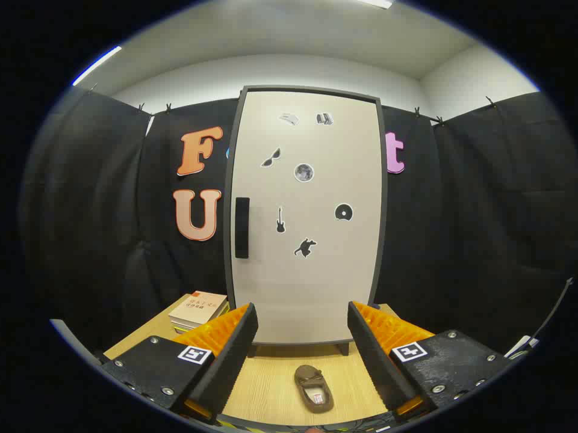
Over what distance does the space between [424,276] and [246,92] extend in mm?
1314

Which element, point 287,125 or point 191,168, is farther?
point 191,168

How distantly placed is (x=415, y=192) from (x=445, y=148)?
383 mm

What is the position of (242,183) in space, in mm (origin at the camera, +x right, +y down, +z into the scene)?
(-103, -86, 428)

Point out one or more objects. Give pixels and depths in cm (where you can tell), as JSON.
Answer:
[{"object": "shoe", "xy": [313, 388]}, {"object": "table", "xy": [264, 385]}, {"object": "cabinet", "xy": [306, 216], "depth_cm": 43.0}]

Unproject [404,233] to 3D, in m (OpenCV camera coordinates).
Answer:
(0.670, 0.109, 1.002)

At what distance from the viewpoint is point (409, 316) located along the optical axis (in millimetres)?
939

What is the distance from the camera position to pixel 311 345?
0.45 metres

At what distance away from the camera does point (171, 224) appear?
1.01 meters

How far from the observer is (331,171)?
42.6 cm

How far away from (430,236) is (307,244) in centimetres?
92.4

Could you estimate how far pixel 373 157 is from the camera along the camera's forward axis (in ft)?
1.40

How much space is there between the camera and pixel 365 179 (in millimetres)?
427

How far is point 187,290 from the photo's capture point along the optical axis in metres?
1.01

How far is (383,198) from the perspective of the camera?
0.43 meters

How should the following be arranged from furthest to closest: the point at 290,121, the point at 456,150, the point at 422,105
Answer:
the point at 422,105 > the point at 456,150 > the point at 290,121

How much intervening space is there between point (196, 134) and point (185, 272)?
3.114 ft

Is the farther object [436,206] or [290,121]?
[436,206]
